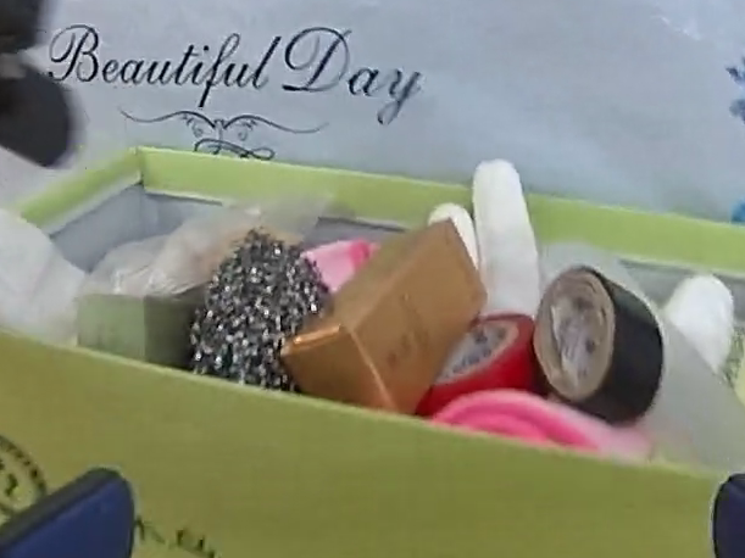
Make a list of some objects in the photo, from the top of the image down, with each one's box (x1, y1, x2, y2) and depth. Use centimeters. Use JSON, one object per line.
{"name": "white glove", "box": [473, 161, 541, 317], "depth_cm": 30.4}
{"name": "clear plastic bag", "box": [84, 196, 333, 298], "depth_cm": 29.0}
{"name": "brown cardboard box", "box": [283, 222, 484, 413], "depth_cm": 23.3}
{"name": "black tape roll", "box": [533, 267, 665, 425], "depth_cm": 22.8}
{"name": "white glove", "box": [663, 274, 735, 379], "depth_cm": 27.7}
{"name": "green cardboard box", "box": [77, 289, 201, 367], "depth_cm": 24.1}
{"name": "red tape roll", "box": [417, 314, 538, 418], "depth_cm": 25.1}

